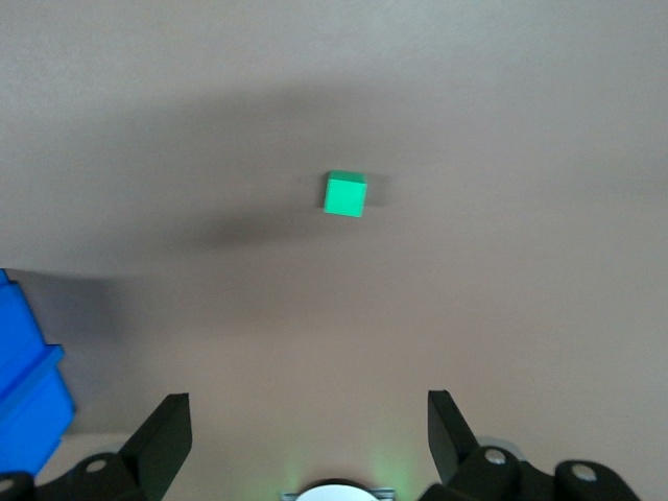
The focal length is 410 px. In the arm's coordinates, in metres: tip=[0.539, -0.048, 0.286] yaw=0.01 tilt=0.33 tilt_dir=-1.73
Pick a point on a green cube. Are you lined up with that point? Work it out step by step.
Green cube: pixel (347, 187)
Spot straight below the gripper: (337, 197)
Gap right in the image ≈ 0.009 m
Gap up in the image ≈ 0.011 m
Image right, in the arm's axes = (cos(yaw), sin(yaw)) = (cos(0.01), sin(0.01)) = (1.000, 0.010)
Image up, in the arm's axes = (-sin(yaw), cos(yaw)) = (-0.010, 1.000)
Move = gap right × image right + gap up × image up = 0.009 × (1.000, 0.010) + 0.011 × (-0.010, 1.000) = (0.009, 0.011) m
New position = tip + move = (0.539, -0.048) + (0.009, 0.011) = (0.548, -0.037) m
Distance to move = √(0.009² + 0.011²) = 0.014 m
Lined up (within 0.02 m)? 0.014 < 0.02, so yes
